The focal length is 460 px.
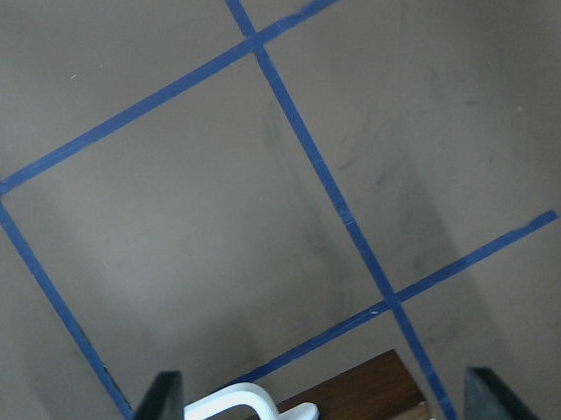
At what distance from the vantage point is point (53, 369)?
396 millimetres

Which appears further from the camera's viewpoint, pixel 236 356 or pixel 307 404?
pixel 236 356

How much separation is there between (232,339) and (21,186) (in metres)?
0.213

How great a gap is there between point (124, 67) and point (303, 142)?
153mm

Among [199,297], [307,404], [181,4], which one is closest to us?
[307,404]

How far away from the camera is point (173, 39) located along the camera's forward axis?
1.179 ft

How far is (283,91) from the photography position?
0.366 meters

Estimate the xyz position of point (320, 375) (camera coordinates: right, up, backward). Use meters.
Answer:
(0.035, -0.144, -0.400)

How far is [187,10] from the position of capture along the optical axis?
356mm

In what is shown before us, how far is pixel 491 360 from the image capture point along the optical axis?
0.399 meters

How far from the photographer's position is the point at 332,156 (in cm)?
37.3

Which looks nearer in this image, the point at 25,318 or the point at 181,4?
the point at 181,4

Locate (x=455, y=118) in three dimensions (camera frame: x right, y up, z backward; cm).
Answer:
(14.2, 7.4, -37.0)

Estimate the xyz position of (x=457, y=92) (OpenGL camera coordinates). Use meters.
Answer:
(0.143, 0.095, -0.367)

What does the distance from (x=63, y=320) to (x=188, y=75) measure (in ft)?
0.752

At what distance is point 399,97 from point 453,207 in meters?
0.102

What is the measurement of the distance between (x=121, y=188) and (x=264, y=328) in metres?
0.166

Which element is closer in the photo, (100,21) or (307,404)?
(307,404)

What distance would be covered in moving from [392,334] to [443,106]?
0.643ft

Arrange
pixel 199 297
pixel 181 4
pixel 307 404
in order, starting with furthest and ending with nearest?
pixel 199 297 > pixel 181 4 > pixel 307 404

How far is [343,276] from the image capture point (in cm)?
38.7

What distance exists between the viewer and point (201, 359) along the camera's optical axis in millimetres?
396

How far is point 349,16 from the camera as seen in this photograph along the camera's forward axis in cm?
35.8
